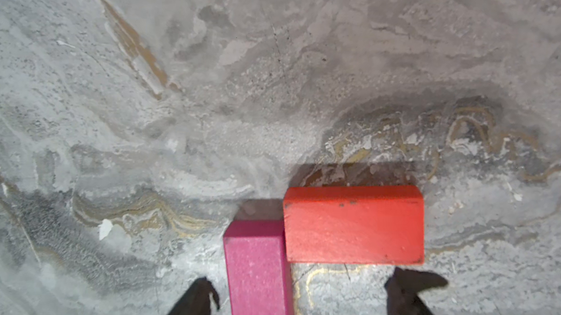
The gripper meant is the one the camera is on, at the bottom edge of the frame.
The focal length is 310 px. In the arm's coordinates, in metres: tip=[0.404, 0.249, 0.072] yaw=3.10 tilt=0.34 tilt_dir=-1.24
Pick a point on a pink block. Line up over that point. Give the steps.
Pink block: pixel (259, 272)
Spot straight below the gripper: (315, 230)
Gap right in the picture ≈ -0.026 m
Gap up in the picture ≈ -0.021 m
Picture right, in the arm's axes = (cos(yaw), sin(yaw)) = (cos(3.10), sin(3.10)) = (-0.999, 0.042)
Picture up, in the arm's axes = (-sin(yaw), cos(yaw)) = (-0.042, -0.999)
Move = gap right × picture right + gap up × picture up = -0.026 × (-0.999, 0.042) + (-0.021) × (-0.042, -0.999) = (0.027, 0.020) m
Target = tip + move = (0.404, 0.249) + (0.027, 0.020) = (0.431, 0.269) m
Distance to move = √(0.027² + 0.020²) = 0.034 m
Lined up before moving (within 0.02 m)? 0.034 ≥ 0.02, so no
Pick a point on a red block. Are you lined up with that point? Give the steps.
Red block: pixel (347, 225)
Spot straight below the gripper: (315, 230)
Gap right in the picture ≈ 0.014 m
Gap up in the picture ≈ 0.003 m
Picture right, in the arm's axes = (cos(yaw), sin(yaw)) = (cos(3.10), sin(3.10)) = (-0.999, 0.042)
Picture up, in the arm's axes = (-sin(yaw), cos(yaw)) = (-0.042, -0.999)
Move = gap right × picture right + gap up × picture up = 0.014 × (-0.999, 0.042) + 0.003 × (-0.042, -0.999) = (-0.014, -0.002) m
Target = tip + move = (0.404, 0.249) + (-0.014, -0.002) = (0.390, 0.247) m
Distance to move = √((-0.014)² + (-0.002)²) = 0.014 m
Lined up (within 0.02 m)? 0.014 < 0.02, so yes
